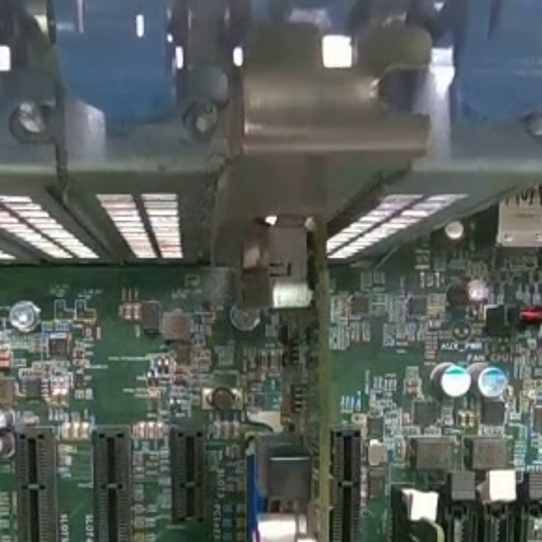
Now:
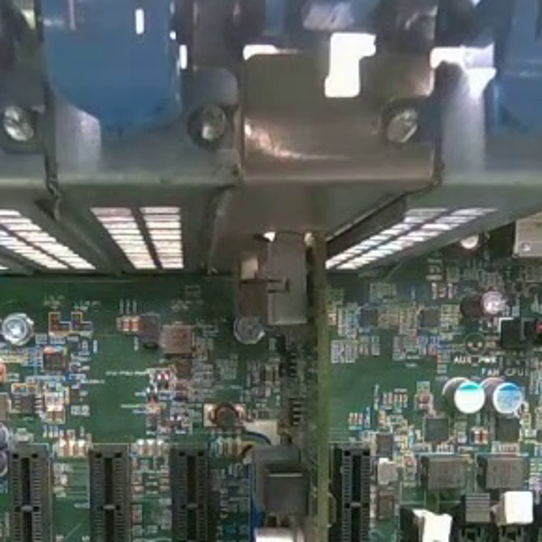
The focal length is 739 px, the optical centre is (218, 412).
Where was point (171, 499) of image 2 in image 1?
[170, 479]
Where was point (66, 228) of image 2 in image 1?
[73, 216]
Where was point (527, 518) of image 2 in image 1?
[511, 496]
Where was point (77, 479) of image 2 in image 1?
[81, 460]
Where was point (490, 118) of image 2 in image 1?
[454, 112]
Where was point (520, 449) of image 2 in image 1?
[505, 431]
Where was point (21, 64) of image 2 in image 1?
[33, 64]
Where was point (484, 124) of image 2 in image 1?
[450, 117]
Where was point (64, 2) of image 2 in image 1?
[74, 9]
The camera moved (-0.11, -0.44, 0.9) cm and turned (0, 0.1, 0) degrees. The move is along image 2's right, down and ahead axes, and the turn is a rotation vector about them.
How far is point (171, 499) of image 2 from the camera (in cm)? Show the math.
Match in image 1: (170, 479)
Lens distortion: small
Corrected for the turn = (170, 479) rotated by (0, -0.1, 0) degrees = (169, 479)
Parallax in y = 479 - 499 = -20 px
Pixels from centre = 479 - 412 = 67 px
Depth = (focal length × move down - pixels from centre × move ahead) / parallax = (739 × (-0.44) - 67 × 0.9) / (-20) = (-325.16 - 60.3) / (-20) = -385.46 / (-20) = 19.3 cm
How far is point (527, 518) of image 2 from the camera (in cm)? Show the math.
Match in image 1: (511, 496)
Lens distortion: small
Corrected for the turn = (511, 496) rotated by (0, -0.1, 0) degrees = (510, 496)
Parallax in y = 496 - 518 = -22 px
Pixels from centre = 496 - 412 = 84 px
Depth = (focal length × move down - pixels from centre × move ahead) / parallax = (739 × (-0.44) - 84 × 0.9) / (-22) = (-325.16 - 75.6) / (-22) = -400.76 / (-22) = 18.2 cm
